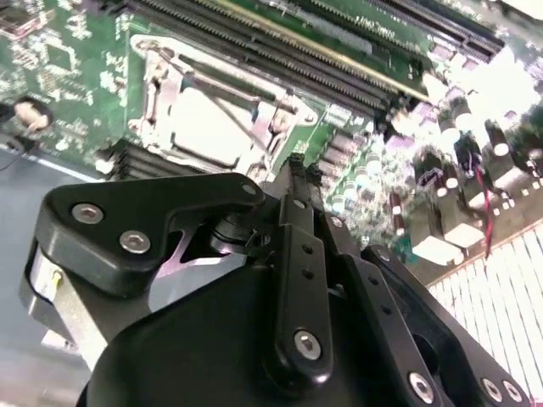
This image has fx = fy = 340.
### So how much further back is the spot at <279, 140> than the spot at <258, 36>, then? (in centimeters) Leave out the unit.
4.1

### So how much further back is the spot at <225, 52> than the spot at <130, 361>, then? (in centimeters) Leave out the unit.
10.7

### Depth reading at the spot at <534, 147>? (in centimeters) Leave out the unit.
15.9

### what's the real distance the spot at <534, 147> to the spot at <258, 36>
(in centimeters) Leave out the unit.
14.1

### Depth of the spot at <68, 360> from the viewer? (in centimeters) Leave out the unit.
18.2

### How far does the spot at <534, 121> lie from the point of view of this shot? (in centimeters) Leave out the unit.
15.8

